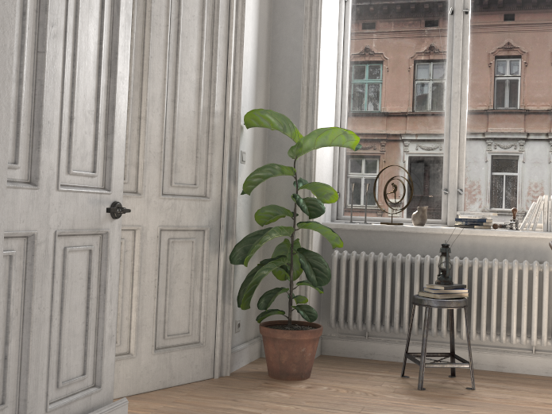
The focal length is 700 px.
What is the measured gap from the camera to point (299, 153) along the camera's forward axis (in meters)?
4.36

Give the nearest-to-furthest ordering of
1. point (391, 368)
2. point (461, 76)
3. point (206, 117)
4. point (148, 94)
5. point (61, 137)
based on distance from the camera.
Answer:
1. point (61, 137)
2. point (148, 94)
3. point (206, 117)
4. point (391, 368)
5. point (461, 76)

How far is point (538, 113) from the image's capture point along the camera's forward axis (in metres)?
4.81

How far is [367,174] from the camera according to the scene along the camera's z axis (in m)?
5.21

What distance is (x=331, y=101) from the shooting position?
16.9ft

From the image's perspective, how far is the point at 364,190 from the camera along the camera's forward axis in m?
5.22

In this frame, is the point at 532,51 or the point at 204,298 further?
the point at 532,51

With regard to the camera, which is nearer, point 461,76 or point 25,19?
point 25,19

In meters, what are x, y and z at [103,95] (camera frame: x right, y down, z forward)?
(-0.75, -0.48, 3.10)

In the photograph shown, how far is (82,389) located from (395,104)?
3.10 meters

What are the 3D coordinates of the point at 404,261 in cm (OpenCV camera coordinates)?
(87, 37, 473)

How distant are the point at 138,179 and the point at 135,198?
11cm

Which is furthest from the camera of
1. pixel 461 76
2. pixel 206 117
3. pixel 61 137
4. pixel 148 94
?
pixel 461 76

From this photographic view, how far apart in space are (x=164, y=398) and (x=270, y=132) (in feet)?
6.52

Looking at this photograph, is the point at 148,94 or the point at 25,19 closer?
the point at 25,19

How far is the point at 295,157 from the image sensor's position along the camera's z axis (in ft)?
14.3

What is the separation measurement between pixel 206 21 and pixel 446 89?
1.87 meters

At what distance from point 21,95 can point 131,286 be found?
1485 millimetres

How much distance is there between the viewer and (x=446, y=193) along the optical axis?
197 inches

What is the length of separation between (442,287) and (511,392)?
2.38 feet

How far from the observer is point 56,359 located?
2.87 meters

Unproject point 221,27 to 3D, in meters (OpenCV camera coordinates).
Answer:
(-0.32, -1.08, 4.22)

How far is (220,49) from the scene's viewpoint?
4220mm
